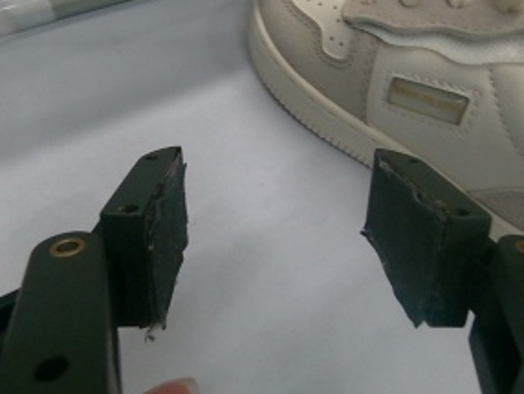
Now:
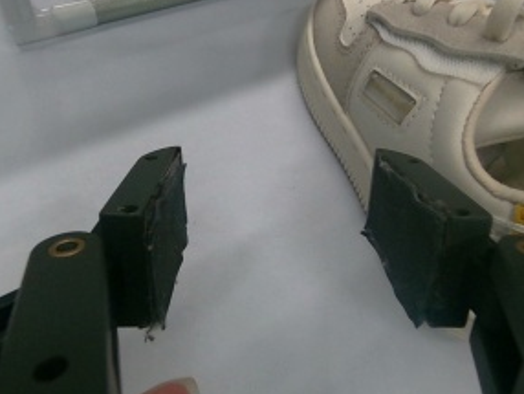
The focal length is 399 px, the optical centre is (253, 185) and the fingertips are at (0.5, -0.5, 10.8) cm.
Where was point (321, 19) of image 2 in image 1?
[279, 26]
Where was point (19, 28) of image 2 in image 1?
out of view
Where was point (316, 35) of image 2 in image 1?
[277, 40]
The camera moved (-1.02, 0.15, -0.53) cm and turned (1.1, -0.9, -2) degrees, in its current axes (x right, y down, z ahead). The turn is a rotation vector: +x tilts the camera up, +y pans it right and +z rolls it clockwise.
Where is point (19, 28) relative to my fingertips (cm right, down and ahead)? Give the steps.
Same point in image 1: out of view, so can't triangulate
Estimated depth ≈ 16.5 cm
Right of the camera ≈ -9.8 cm
Down from the camera ≈ -6.6 cm
Offset = (right, down, depth) − fingertips = (-9.8, -6.6, 16.5) − (0.5, -0.5, 10.8) = (-10.3, -6.1, 5.7) cm
Would the fingertips close on that exact spot? no
